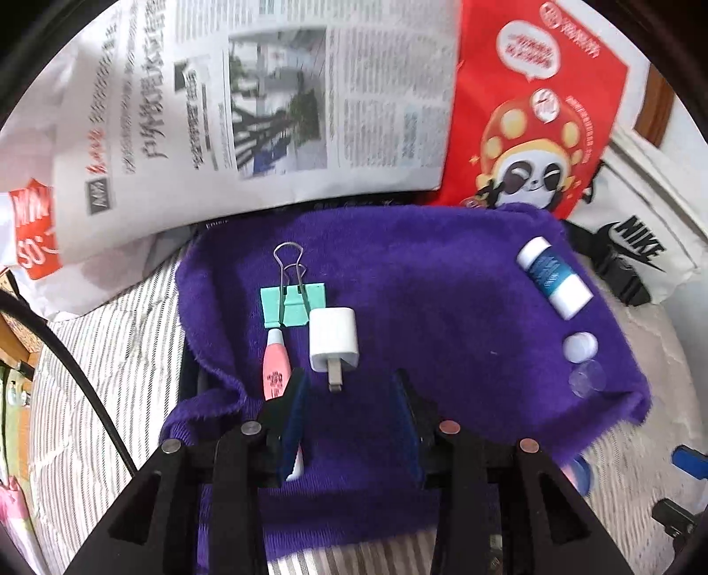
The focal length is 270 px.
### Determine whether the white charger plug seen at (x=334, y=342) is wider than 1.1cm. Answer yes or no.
Yes.

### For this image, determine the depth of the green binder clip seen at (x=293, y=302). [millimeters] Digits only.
170

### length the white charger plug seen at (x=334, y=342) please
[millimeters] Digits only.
47

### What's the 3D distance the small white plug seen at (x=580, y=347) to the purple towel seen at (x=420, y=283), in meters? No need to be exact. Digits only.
0.14

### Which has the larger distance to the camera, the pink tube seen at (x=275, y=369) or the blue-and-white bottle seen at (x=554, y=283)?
blue-and-white bottle

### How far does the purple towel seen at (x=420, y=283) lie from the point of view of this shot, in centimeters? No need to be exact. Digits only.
20

